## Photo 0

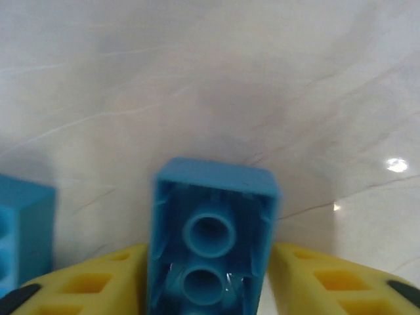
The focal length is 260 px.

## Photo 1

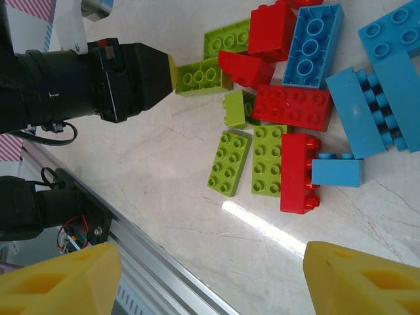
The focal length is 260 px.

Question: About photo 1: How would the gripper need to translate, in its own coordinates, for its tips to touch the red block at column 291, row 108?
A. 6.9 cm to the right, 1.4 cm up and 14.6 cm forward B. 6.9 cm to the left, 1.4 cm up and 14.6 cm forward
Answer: A.

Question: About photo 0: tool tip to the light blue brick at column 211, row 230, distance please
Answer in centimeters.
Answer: 2.2 cm.

